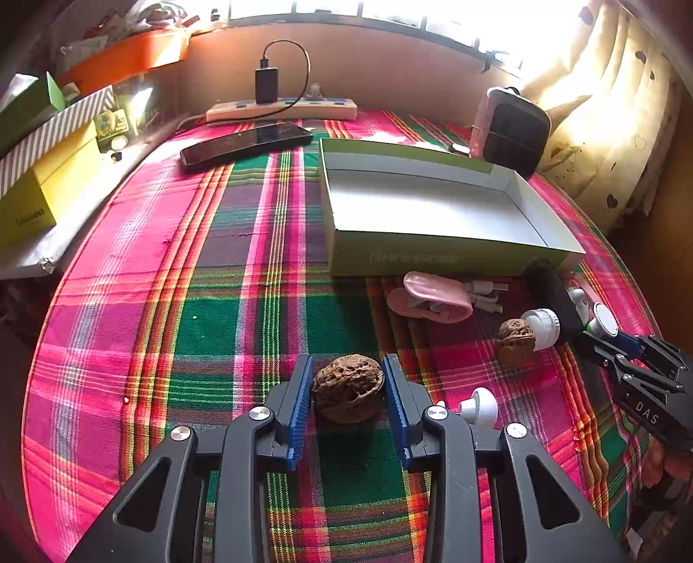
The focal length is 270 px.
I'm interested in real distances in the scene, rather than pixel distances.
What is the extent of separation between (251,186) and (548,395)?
0.949ft

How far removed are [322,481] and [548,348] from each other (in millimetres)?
172

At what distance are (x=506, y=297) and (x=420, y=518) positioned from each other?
0.158 meters

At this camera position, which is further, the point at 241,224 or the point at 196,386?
the point at 241,224

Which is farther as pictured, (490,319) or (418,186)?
(418,186)

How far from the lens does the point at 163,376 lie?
0.113m

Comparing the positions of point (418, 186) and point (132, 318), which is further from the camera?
point (418, 186)

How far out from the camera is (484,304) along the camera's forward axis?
0.526 feet

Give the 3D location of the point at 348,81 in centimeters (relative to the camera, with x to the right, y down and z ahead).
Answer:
(0.5, -45.8, 44.1)

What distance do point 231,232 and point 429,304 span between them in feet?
0.477

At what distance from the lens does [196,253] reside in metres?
0.166

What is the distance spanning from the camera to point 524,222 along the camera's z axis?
0.246 meters

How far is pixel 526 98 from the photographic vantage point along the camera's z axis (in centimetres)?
38.8

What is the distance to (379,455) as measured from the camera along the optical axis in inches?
4.16

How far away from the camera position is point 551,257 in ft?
0.568

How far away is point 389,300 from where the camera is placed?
5.89 inches

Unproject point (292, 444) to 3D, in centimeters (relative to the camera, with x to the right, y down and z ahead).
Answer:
(-1.6, 4.4, 6.7)

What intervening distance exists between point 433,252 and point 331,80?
0.524 metres

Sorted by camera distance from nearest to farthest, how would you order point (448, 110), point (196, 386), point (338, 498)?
1. point (338, 498)
2. point (196, 386)
3. point (448, 110)

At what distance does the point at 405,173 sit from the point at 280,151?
0.144 metres

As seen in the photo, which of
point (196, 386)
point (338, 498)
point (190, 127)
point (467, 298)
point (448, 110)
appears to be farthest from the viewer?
point (448, 110)

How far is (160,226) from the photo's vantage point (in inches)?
7.07

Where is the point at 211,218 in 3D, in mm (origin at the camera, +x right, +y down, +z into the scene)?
(-109, -62, 190)
